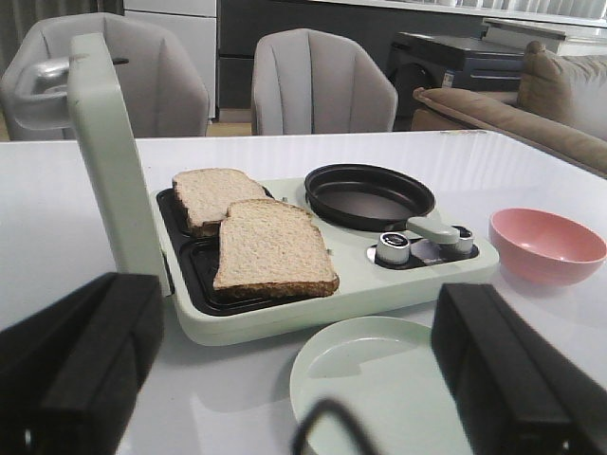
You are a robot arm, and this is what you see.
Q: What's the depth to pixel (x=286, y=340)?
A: 44 centimetres from the camera.
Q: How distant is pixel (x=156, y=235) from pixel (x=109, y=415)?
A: Straight line: 24 centimetres.
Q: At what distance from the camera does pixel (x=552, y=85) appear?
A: It's about 180 centimetres away.
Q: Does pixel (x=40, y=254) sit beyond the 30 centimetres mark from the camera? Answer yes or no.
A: yes
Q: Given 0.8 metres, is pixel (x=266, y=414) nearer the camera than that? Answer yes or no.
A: yes
